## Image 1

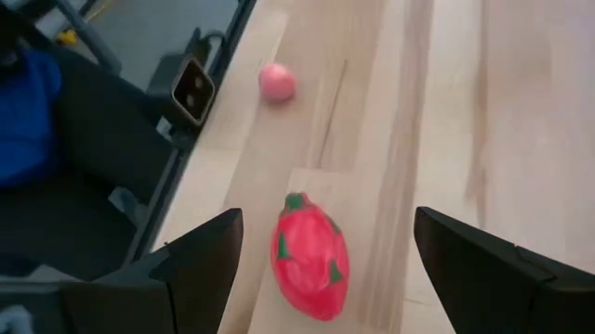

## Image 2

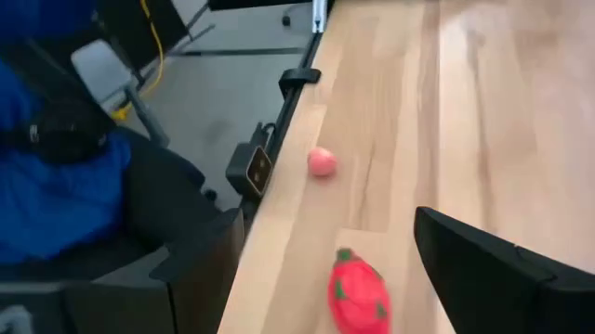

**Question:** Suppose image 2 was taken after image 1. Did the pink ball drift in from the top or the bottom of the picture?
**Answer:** the top

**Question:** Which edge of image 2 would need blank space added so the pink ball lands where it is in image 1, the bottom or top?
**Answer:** bottom

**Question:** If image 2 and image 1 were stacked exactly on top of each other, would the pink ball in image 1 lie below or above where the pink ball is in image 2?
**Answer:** above

